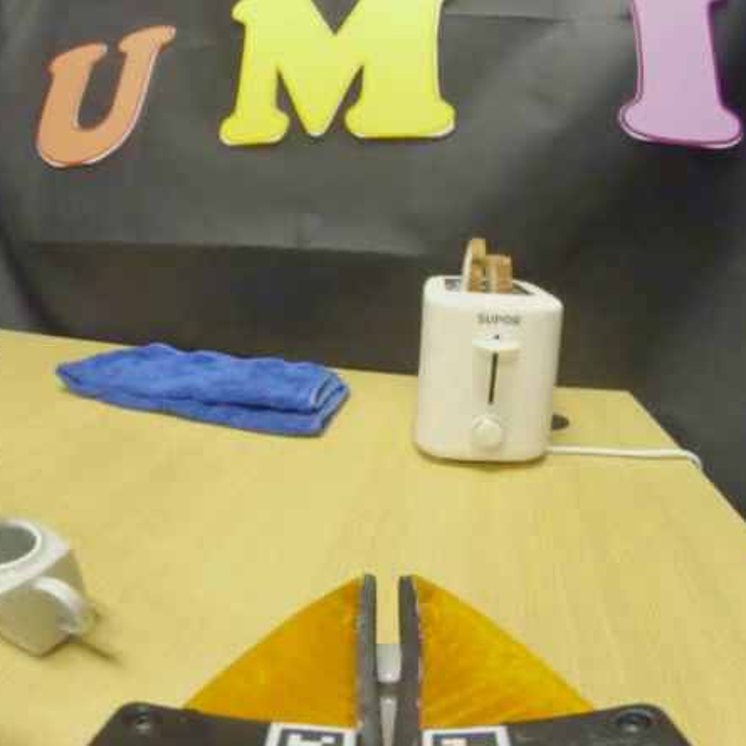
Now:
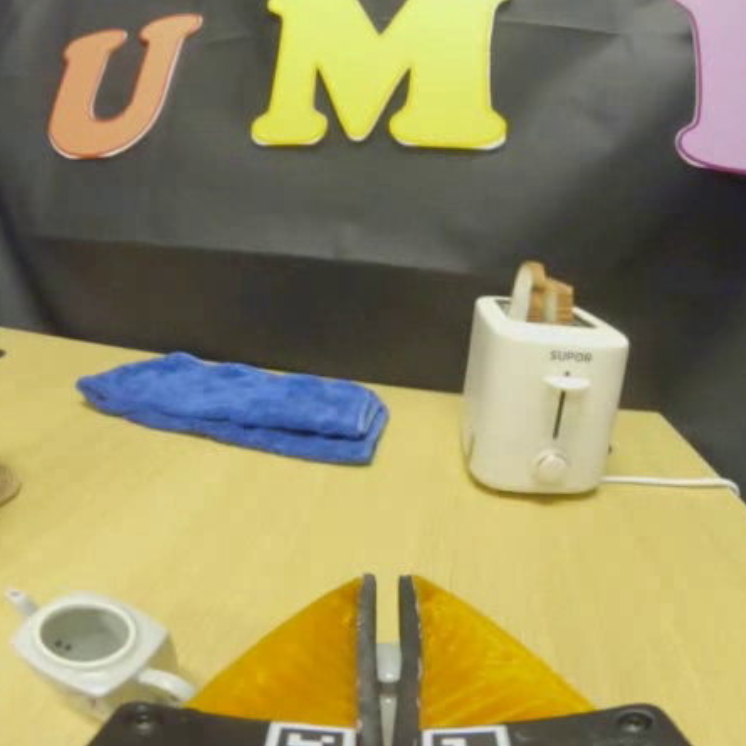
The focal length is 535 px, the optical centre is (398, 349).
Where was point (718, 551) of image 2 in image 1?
[664, 516]
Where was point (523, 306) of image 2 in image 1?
[466, 280]
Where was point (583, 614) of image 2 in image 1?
[502, 570]
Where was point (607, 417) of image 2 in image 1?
[546, 382]
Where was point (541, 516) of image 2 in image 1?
[485, 484]
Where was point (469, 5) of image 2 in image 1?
[417, 2]
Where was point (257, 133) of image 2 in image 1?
[225, 134]
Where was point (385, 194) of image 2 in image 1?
[343, 184]
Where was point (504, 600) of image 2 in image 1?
[422, 554]
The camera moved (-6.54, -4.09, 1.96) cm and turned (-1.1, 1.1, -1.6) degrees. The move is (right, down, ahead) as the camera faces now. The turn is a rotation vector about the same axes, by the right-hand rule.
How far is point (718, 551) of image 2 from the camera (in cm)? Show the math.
Match in image 1: (664, 516)
Lens distortion: too large to triangulate
Depth by eye ~ 35.8 cm
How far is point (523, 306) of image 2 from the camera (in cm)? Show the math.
Match in image 1: (466, 280)
Lens distortion: too large to triangulate
Depth by eye ~ 54.1 cm
